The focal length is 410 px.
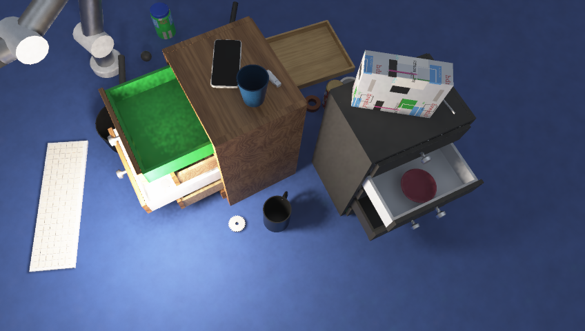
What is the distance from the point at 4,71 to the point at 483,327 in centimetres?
187.8

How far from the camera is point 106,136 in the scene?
1.414 meters

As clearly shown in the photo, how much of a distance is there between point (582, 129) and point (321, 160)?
1.053m

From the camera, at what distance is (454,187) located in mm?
1126

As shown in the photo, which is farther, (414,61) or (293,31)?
(293,31)

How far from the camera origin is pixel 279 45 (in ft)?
5.326

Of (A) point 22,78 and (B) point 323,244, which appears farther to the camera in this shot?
(A) point 22,78

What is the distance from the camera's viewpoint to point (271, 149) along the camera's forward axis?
112.0cm

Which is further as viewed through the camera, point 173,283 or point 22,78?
point 22,78

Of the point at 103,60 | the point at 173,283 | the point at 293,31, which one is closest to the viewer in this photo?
the point at 173,283

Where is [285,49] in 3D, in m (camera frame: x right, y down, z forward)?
(-0.026, -0.464, 1.617)

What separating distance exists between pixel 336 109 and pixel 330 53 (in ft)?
2.197

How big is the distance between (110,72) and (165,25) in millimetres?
270

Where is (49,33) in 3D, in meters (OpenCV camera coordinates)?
(-0.951, -0.517, 1.584)

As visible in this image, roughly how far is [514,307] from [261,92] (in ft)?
3.430

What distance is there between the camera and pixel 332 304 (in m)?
1.245

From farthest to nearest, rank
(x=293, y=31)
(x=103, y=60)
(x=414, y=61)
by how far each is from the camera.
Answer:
(x=293, y=31) > (x=103, y=60) > (x=414, y=61)

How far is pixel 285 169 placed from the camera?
131.9 centimetres

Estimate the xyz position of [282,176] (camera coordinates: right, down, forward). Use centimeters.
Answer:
(-3.4, 3.8, 137.0)

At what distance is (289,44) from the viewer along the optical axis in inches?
64.09

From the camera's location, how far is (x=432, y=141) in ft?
3.282

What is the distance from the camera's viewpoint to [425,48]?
166.4 cm

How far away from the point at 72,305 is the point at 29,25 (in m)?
0.801
